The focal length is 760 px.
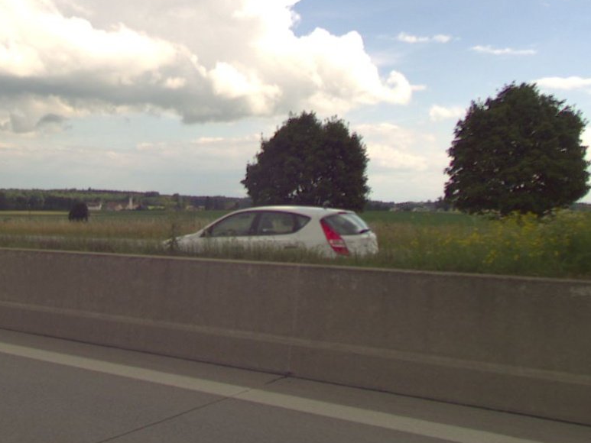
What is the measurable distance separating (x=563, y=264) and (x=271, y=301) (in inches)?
88.3

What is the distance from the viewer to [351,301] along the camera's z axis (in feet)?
20.9

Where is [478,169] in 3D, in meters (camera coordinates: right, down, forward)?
(8.27, -2.43, 38.01)

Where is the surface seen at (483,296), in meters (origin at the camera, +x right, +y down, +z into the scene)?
(1.30, 0.52, 5.86)

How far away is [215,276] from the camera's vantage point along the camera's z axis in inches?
276

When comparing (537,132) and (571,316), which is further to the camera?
(537,132)

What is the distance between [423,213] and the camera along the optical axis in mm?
11524

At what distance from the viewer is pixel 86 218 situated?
39.3 m

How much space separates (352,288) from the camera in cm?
640

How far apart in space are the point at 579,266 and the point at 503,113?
104 feet

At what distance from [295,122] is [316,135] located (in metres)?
1.97

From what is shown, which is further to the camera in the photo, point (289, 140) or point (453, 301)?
point (289, 140)

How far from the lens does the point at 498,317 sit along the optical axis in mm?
5839

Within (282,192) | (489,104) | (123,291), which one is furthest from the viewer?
(282,192)

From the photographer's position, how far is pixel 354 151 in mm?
43270

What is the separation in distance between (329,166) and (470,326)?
115 ft

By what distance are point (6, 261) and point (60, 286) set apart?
957 mm

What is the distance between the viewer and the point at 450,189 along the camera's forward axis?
3829 cm

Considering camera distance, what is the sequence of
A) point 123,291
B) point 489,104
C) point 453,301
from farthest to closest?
point 489,104 > point 123,291 > point 453,301

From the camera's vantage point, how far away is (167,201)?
8786 mm

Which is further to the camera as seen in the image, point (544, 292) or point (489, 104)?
point (489, 104)

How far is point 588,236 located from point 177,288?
3.45 m

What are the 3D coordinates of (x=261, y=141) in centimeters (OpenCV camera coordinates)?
(-196, -424, 4200)
